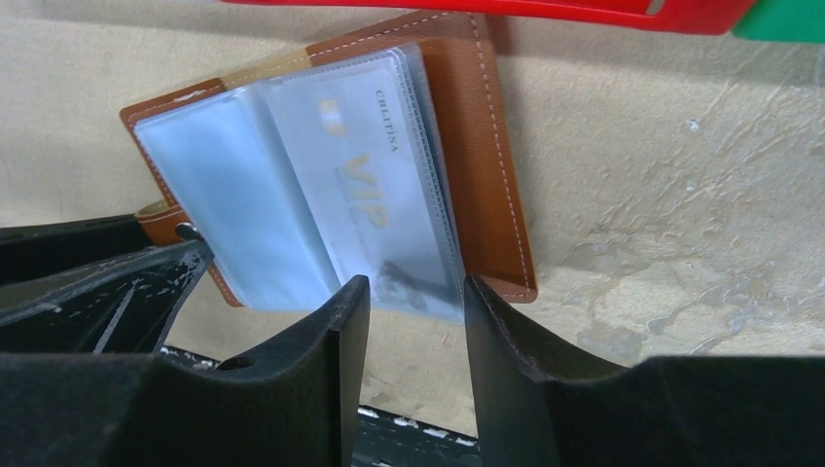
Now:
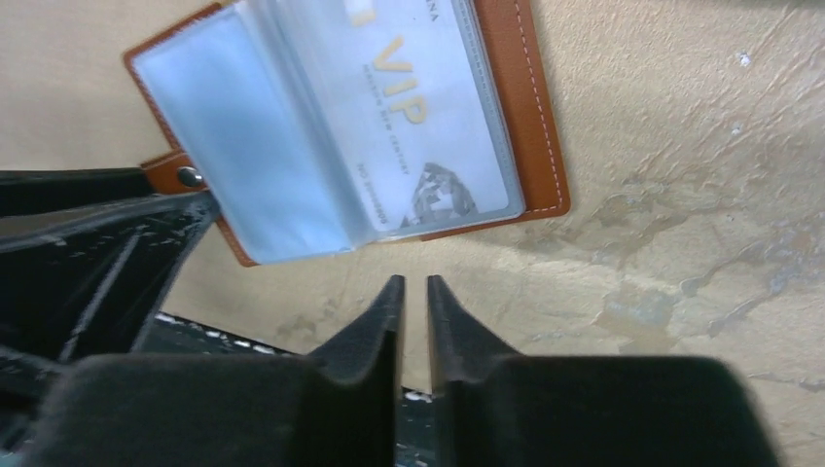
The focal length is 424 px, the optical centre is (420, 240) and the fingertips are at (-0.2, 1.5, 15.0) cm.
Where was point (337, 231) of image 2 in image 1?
[318, 284]
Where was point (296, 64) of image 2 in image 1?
[284, 151]
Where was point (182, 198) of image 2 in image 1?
[176, 250]
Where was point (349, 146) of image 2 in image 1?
[324, 226]
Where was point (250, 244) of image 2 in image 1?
[238, 288]
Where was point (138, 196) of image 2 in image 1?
[133, 250]
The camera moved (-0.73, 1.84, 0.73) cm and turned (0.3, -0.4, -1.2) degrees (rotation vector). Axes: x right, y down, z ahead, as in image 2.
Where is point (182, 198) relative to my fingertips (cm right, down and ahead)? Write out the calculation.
Match in image 1: (176, 250)
Lens distortion: small
Corrected for the turn = (176, 250) rotated by (-0.3, 0.4, 1.2) degrees = (180, 247)
Shift in y = 247 - 198 = 49 px
Pixels from centre = 247 - 240 = 7 px
Depth = (focal length × move down - pixels from centre × move ahead) / shift = (424 × 1.84 - 7 × 0.73) / 49 = (780.16 - 5.11) / 49 = 775.05 / 49 = 15.8 cm
Right of the camera = (x - centre x) × depth / focal length = (182 - 420) × 15.8 / 424 = -8.9 cm
Down from the camera = (y - centre y) × depth / focal length = (198 - 240) × 15.8 / 424 = -1.6 cm
From the fingertips = (right, down, depth) - fingertips = (-8.9, -1.6, 15.8) - (-0.2, 1.5, 15.0) = (-8.7, -3.1, 0.8) cm
Is that point where the fingertips would close? no
